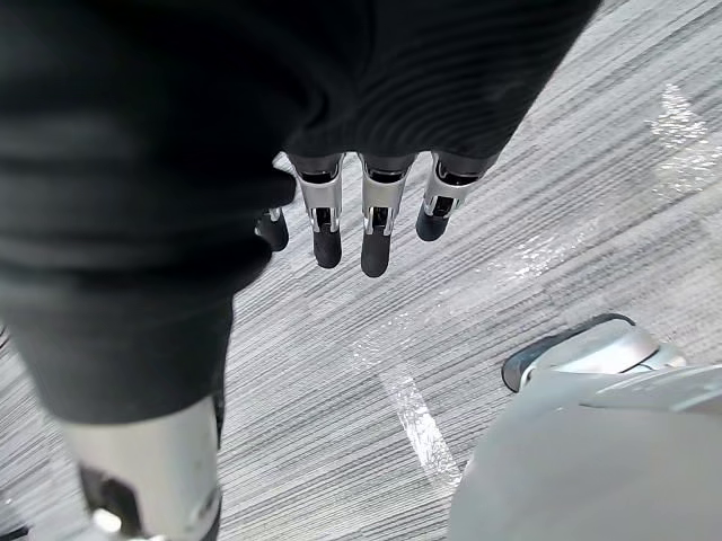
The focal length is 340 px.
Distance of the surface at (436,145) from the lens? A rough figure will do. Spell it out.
Eight centimetres

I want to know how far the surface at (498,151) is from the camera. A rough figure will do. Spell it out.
Nine centimetres

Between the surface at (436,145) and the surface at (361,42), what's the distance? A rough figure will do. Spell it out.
Four centimetres

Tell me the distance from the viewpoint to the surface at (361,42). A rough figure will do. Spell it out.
Five centimetres

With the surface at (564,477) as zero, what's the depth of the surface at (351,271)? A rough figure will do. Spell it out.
Forty-eight centimetres

